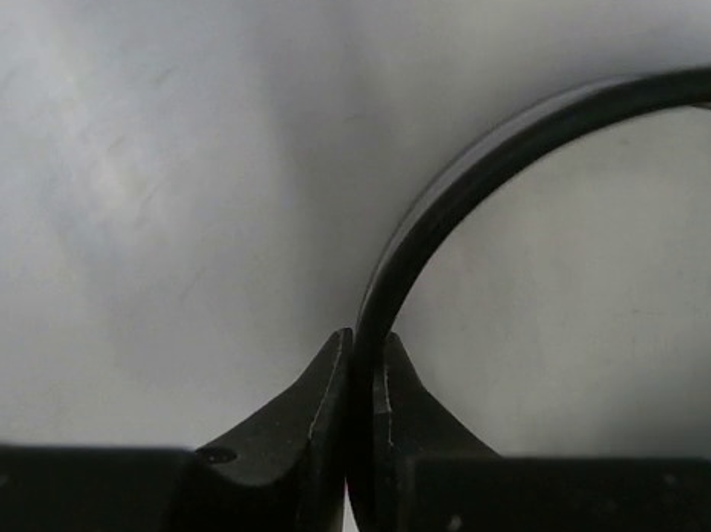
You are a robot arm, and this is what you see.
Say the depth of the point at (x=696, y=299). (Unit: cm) ~16.3cm
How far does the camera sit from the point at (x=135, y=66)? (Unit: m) ~0.125m
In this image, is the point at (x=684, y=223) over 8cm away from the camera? Yes
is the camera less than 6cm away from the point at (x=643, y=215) No
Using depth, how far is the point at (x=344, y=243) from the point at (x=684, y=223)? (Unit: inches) ~3.6in
